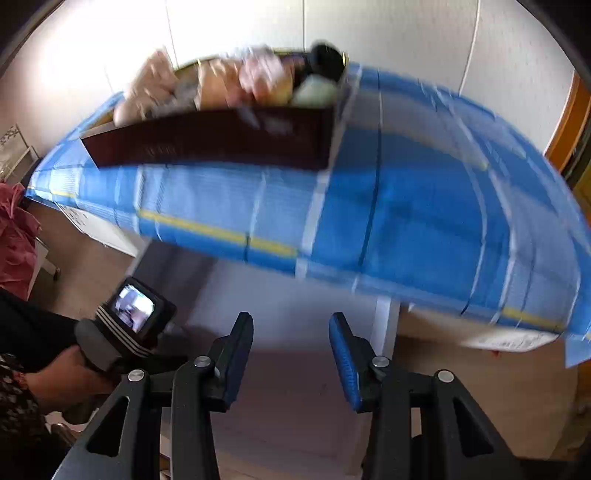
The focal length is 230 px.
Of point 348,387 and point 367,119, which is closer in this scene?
point 348,387

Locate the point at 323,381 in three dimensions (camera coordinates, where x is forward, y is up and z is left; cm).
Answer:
(30.8, -19.9, -4.8)

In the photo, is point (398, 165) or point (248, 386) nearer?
point (398, 165)

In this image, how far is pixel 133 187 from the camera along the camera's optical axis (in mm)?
175

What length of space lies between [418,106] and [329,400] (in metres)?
0.473

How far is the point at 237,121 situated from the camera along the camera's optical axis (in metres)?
0.120

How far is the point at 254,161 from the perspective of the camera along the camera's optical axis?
14.2cm

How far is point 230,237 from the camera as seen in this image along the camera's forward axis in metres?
0.161

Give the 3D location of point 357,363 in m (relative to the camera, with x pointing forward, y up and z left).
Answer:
(0.077, -0.042, -0.025)

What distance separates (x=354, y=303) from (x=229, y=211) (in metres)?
0.285

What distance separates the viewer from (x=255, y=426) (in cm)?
26.8

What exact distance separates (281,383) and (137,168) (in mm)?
341

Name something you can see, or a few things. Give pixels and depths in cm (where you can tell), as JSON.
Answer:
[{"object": "pink cloth", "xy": [14, 240]}, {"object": "dark box", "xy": [221, 140], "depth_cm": 13.2}, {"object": "blue checked cloth", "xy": [424, 206], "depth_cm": 14.6}]

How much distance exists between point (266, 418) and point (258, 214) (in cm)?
30.5

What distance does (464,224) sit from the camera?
0.461 ft

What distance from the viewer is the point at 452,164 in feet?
0.569

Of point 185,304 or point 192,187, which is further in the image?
point 185,304

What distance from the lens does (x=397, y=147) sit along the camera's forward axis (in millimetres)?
180
